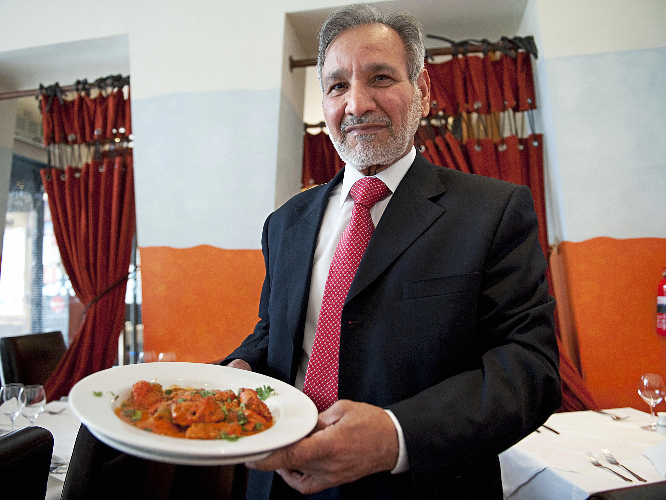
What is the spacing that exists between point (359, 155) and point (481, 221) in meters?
0.31

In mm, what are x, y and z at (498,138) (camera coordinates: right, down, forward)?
(1056, -715, 2898)

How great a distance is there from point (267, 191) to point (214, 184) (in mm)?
342

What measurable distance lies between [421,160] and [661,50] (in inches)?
82.8

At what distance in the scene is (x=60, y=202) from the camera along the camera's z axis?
11.1 feet

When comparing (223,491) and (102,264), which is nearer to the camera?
(223,491)

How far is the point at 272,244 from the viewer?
46.5 inches

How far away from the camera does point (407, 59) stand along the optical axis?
102 cm

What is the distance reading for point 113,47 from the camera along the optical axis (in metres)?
3.00

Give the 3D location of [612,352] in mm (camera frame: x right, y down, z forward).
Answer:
(1407, 517, 2301)

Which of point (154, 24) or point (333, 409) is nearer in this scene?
point (333, 409)

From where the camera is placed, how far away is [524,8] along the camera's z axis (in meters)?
2.65

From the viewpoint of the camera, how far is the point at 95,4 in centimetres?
289

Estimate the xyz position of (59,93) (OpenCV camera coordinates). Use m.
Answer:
(-1.97, -1.13, 3.17)

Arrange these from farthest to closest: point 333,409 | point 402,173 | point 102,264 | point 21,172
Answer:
point 21,172, point 102,264, point 402,173, point 333,409

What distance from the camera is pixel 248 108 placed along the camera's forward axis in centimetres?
264

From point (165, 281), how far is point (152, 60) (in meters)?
1.39

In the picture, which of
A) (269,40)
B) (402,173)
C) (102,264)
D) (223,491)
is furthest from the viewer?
(102,264)

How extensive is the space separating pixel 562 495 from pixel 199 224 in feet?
7.19

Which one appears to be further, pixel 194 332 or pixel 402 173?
pixel 194 332

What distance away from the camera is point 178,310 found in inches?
106

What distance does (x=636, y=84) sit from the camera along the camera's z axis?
7.69 feet

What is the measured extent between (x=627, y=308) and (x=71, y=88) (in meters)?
3.75
